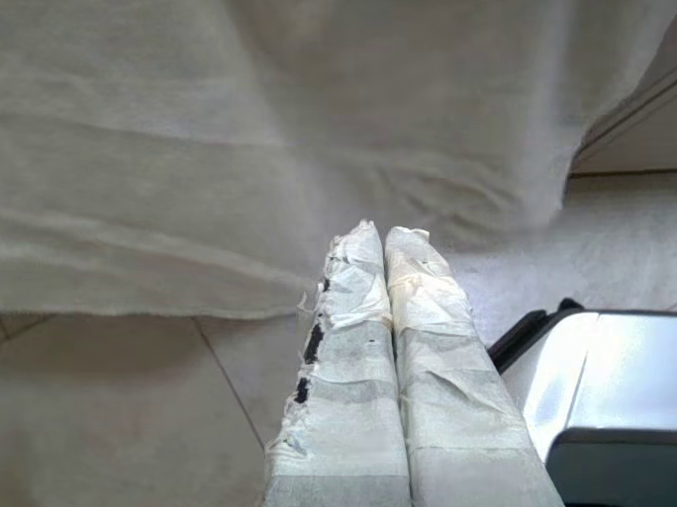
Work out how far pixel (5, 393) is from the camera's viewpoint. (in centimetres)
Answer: I'd say 67.7 centimetres.
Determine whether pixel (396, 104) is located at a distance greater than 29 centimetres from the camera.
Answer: yes
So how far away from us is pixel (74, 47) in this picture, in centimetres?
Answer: 31.3 centimetres from the camera.
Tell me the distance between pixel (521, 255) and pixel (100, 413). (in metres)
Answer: ~0.512 metres
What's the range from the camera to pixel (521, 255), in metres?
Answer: It's about 0.772 metres away.
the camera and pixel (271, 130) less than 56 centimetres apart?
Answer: yes
